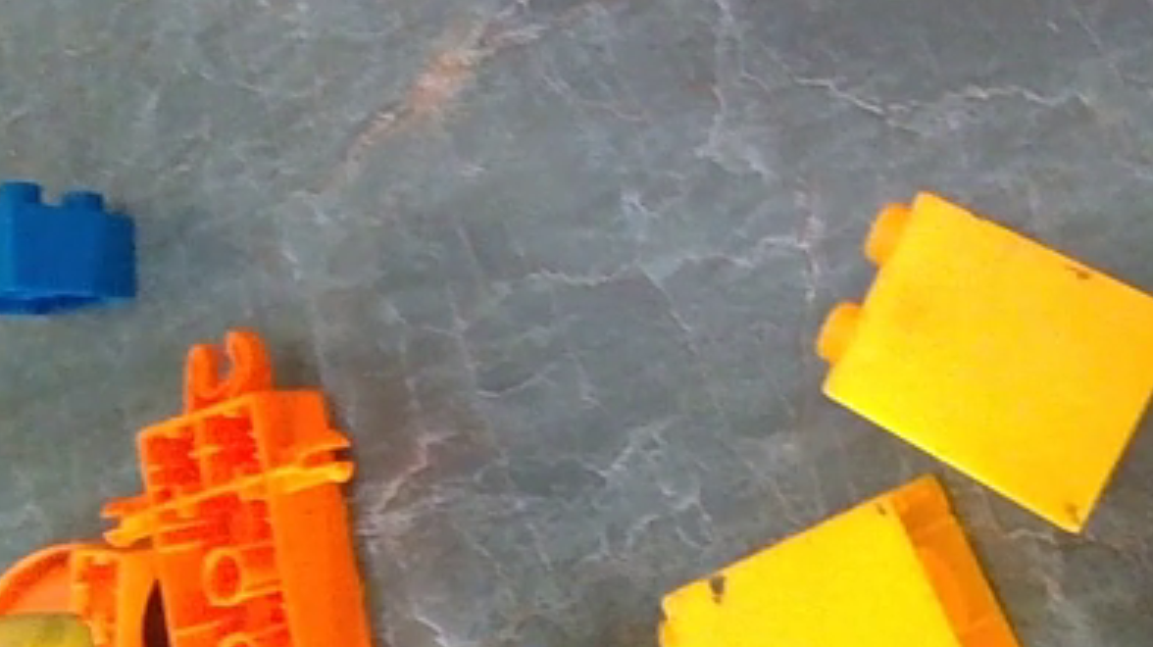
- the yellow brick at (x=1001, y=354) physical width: 38 millimeters.
